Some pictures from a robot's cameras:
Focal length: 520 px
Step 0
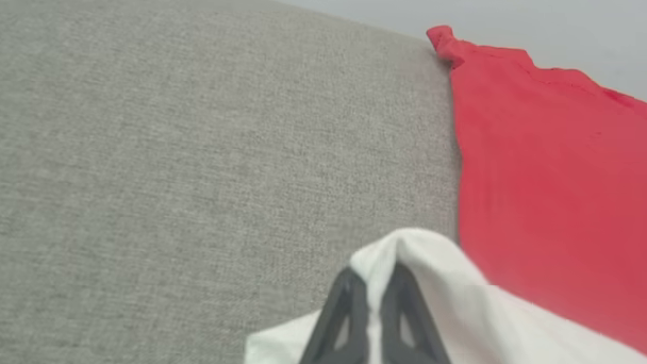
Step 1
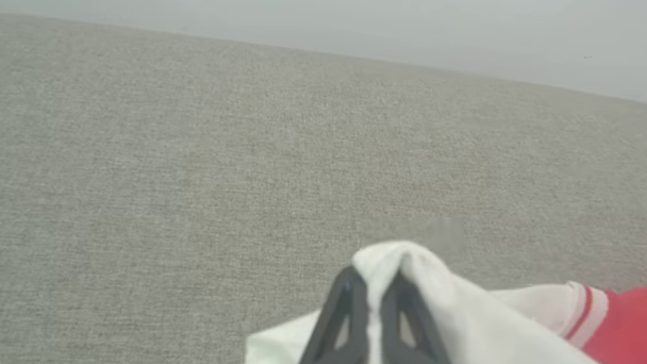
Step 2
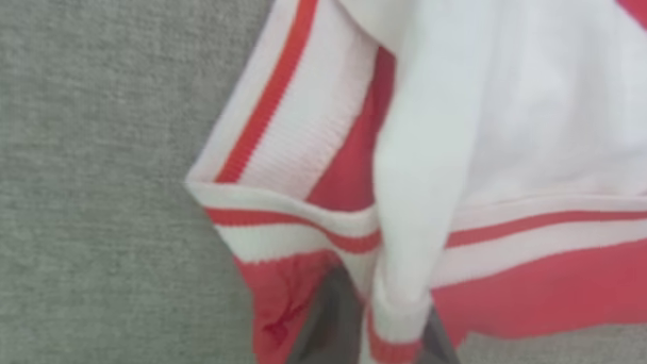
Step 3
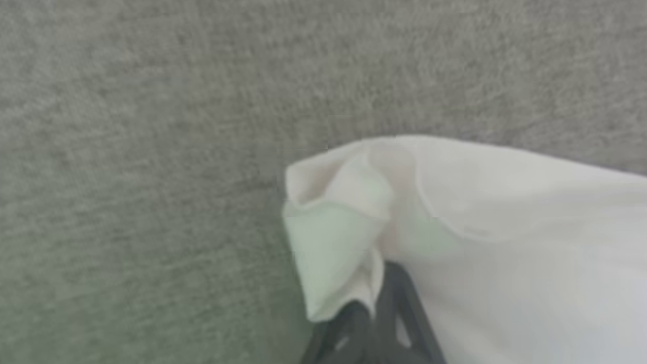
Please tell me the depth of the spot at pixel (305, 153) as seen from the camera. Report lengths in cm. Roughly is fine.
10
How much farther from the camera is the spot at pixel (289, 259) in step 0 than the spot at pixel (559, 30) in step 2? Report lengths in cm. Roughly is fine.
7
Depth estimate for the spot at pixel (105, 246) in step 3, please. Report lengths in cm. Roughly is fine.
10
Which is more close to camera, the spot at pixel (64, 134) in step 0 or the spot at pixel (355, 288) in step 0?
spot at pixel (355, 288) in step 0
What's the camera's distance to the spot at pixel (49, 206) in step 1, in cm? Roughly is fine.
25
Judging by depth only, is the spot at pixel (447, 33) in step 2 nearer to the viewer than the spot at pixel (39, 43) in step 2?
Yes
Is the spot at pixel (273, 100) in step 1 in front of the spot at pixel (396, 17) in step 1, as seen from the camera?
Yes
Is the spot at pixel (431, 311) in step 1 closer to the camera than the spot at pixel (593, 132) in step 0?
Yes
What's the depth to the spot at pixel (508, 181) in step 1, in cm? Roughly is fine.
31
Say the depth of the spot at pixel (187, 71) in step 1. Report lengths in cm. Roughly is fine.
38
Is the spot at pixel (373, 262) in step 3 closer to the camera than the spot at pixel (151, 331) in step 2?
Yes
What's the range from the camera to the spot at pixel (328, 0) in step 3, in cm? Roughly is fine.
10
